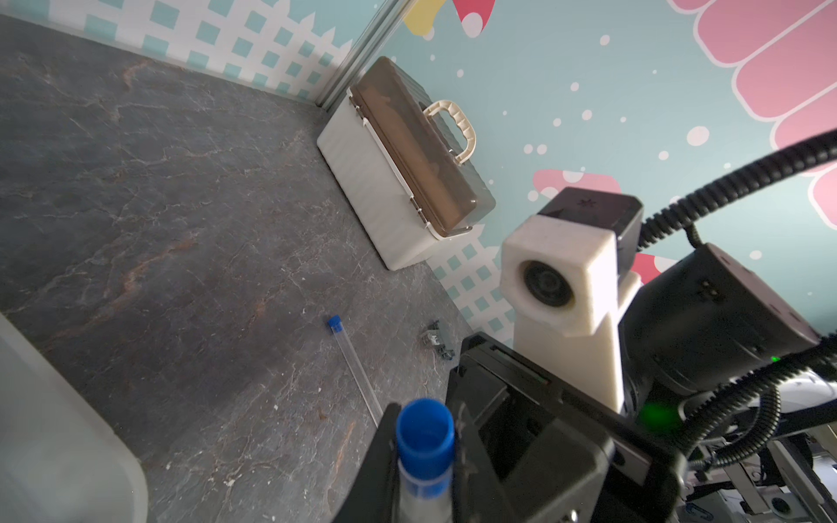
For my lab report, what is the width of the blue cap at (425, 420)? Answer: 0.6in
